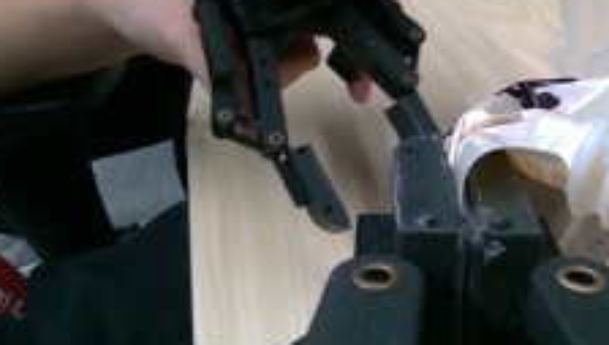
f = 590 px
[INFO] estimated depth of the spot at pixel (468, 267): 3.1 in.
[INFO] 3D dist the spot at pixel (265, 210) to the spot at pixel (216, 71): 4.8 in.
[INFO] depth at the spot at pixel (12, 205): 19.9 in.
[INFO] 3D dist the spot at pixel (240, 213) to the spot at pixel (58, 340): 4.9 in.
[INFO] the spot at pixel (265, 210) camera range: 13.7 in.
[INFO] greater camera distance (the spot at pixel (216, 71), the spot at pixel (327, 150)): The spot at pixel (327, 150).
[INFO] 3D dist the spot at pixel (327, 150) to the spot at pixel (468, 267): 11.3 in.
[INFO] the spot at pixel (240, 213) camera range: 13.9 in.
